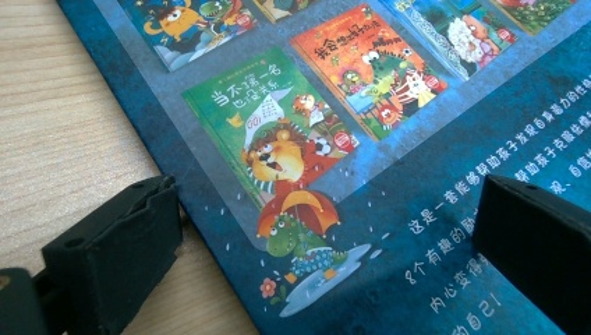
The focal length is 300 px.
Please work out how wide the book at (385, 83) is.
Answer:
~46 millimeters
